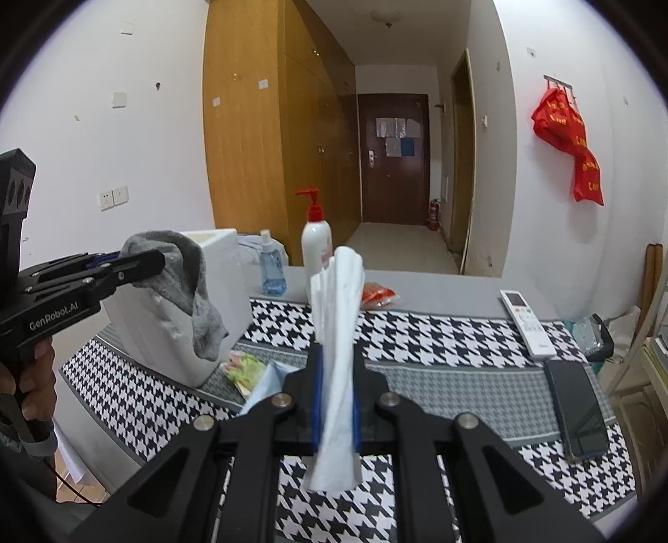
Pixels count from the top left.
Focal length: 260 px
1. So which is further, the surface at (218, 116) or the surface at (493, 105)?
the surface at (218, 116)
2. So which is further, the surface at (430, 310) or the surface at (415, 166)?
the surface at (415, 166)
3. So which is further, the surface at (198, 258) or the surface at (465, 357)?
the surface at (465, 357)
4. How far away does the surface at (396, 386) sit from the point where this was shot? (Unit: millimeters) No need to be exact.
279 mm
